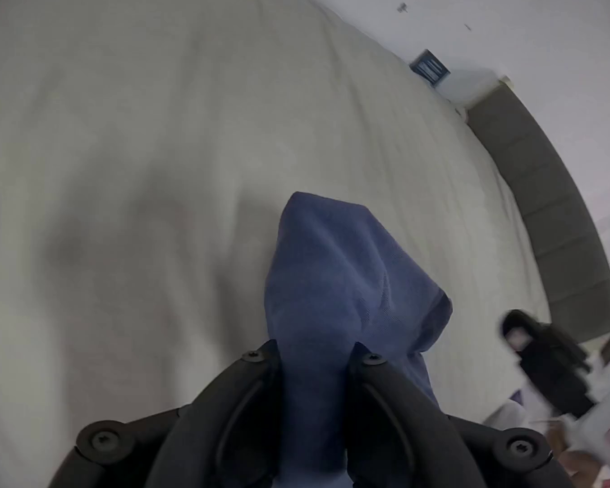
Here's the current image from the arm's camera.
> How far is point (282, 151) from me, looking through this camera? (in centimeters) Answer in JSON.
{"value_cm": 23.0}
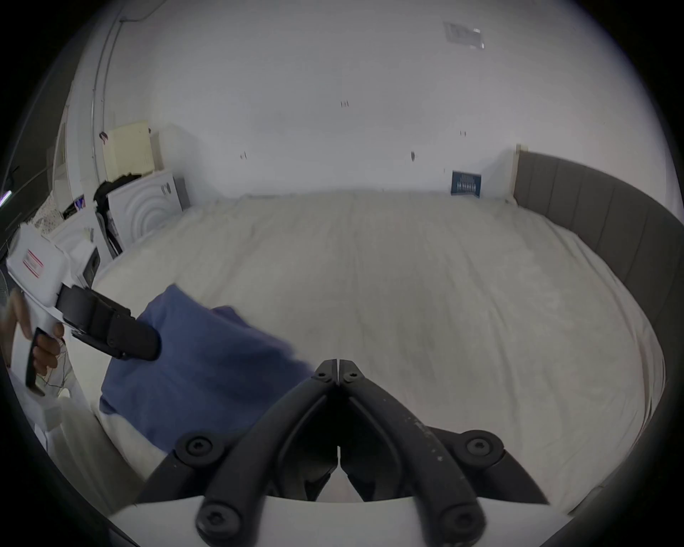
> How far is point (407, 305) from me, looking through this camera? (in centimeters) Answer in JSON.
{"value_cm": 28.4}
